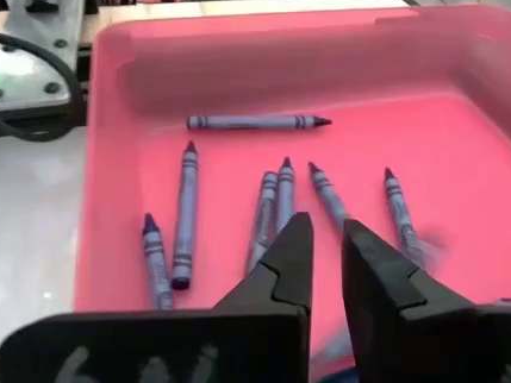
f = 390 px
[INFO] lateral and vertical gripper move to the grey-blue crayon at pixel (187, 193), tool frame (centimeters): left: 6.2, down: 2.3
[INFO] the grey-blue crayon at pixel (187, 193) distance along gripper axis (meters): 0.081
